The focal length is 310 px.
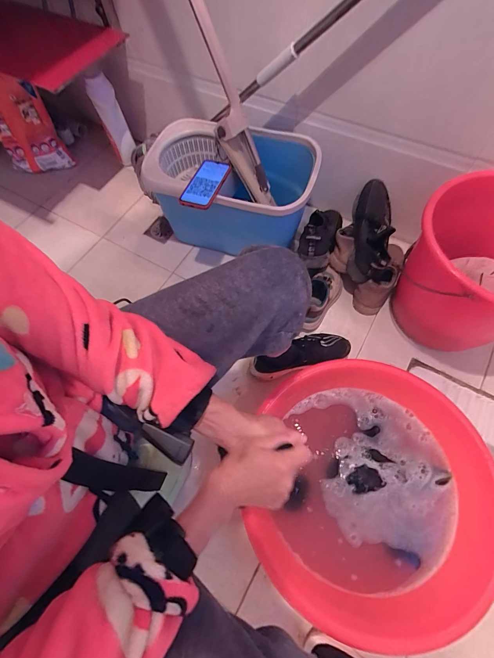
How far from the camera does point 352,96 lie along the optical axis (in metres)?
0.76

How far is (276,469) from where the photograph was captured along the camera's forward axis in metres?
0.36

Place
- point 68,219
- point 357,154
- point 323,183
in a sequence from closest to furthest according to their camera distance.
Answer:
point 357,154, point 323,183, point 68,219

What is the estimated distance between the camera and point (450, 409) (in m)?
0.63

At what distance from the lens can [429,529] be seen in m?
0.61

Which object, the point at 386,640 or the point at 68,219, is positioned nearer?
the point at 386,640

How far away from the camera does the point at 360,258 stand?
2.616 ft

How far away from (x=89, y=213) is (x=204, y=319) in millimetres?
1052

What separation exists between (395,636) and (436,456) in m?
0.33

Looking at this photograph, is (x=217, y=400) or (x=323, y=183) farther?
(x=323, y=183)

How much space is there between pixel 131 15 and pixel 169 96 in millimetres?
209

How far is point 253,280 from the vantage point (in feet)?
1.19

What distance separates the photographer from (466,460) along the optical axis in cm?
62.9

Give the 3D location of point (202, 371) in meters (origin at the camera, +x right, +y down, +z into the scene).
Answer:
(-0.054, 0.051, 0.377)

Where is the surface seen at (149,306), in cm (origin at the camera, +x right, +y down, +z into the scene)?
(-12.8, -3.0, 40.5)

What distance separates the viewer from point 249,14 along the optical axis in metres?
0.76

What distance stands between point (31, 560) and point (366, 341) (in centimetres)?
84.5

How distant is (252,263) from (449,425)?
1.861ft

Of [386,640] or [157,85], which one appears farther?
[157,85]

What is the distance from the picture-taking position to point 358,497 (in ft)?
2.12

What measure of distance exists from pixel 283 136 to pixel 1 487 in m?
0.95

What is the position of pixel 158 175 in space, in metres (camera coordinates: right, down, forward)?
(-0.229, -0.399, 0.800)

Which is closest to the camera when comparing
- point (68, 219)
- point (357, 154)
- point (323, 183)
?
point (357, 154)
